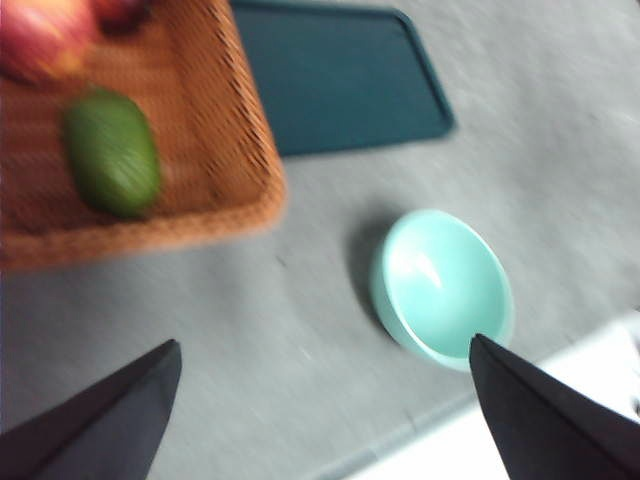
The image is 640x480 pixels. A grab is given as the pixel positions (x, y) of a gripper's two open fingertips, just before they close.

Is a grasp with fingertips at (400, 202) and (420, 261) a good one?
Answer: Yes

